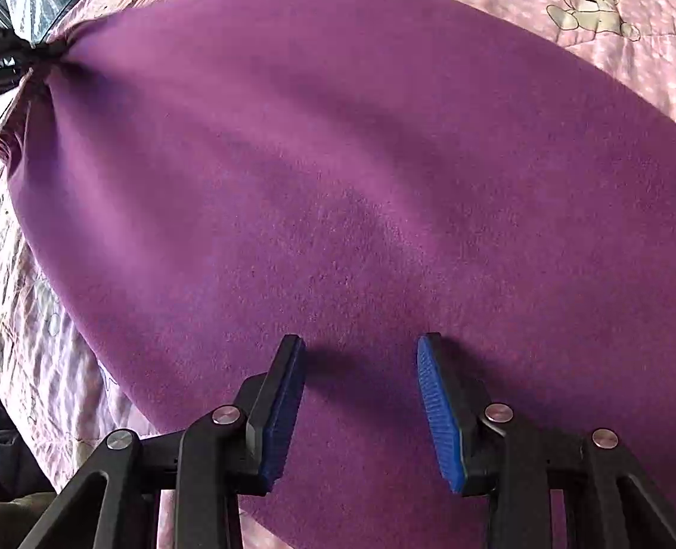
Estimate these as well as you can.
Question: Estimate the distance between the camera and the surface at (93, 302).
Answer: approximately 16.2cm

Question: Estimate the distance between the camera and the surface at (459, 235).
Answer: approximately 12.1cm

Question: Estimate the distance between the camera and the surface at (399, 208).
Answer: approximately 12.8cm

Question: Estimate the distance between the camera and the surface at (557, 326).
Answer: approximately 10.6cm

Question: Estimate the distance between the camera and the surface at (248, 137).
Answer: approximately 15.6cm

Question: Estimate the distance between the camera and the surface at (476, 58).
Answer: approximately 13.0cm

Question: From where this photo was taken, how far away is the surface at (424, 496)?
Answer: approximately 10.7cm

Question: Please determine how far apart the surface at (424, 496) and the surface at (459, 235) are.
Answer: approximately 9.2cm

